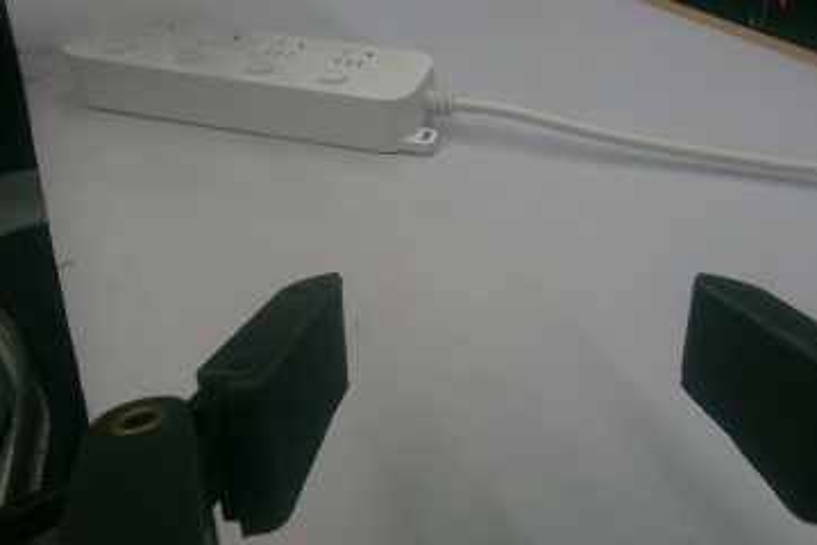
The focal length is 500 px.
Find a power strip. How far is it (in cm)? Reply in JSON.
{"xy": [325, 91], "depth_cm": 25.0}
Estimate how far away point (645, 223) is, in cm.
23.4
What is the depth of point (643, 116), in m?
0.315
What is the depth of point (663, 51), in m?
0.401
